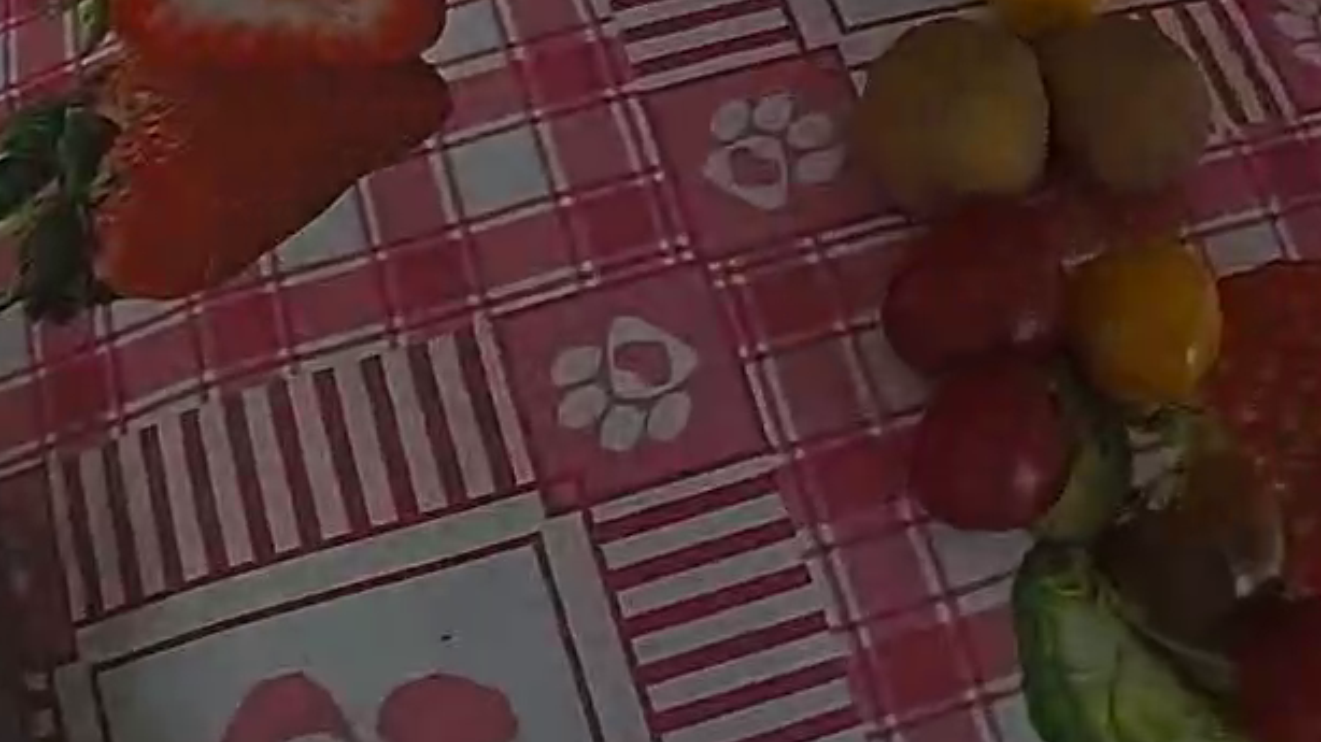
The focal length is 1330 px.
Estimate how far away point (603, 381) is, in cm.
17.6
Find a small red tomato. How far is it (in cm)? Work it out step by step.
Position in the image: (988, 452)
Endpoints: (992, 358), (992, 530)
Size in the image = 530 - 358 = 172 px
True size ≈ 2.1 cm
Depth = focal length * true size / size in the image = 1330 * 2.1 / 172 = 16.2 cm
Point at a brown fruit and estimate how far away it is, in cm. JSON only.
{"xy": [1132, 93], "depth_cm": 16.6}
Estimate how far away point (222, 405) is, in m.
0.17
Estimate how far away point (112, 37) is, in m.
0.19
